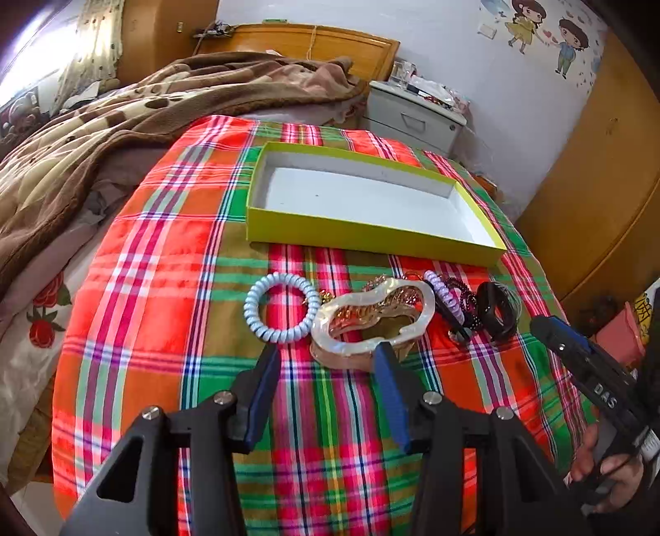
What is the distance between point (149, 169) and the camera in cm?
35.8

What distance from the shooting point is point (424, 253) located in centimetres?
23.3

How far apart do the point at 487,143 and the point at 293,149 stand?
1.349m

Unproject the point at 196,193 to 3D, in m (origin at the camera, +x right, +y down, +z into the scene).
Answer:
(-0.139, -0.097, 0.234)

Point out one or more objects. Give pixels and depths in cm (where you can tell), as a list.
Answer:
- pale blue spiral tie [281, 307]
- pearly cream hair clip [371, 326]: 18.3 cm

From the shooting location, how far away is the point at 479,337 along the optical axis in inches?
7.84

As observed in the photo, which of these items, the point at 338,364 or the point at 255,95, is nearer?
the point at 338,364

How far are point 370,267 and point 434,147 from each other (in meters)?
0.906

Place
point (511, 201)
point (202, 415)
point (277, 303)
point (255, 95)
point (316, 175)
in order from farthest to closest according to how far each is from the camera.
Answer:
point (511, 201) → point (255, 95) → point (316, 175) → point (277, 303) → point (202, 415)

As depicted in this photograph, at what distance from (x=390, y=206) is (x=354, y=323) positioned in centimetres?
17.1

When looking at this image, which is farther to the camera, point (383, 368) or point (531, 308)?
point (531, 308)

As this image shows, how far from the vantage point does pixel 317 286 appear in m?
0.198

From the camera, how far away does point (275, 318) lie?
0.173 metres

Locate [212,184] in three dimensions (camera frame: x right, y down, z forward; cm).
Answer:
(-12.8, -11.2, 25.0)

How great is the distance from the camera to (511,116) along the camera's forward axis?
2.841 feet

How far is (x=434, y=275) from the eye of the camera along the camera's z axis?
18.5 centimetres

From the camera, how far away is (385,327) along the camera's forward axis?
0.184 m

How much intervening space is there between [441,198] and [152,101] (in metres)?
0.866
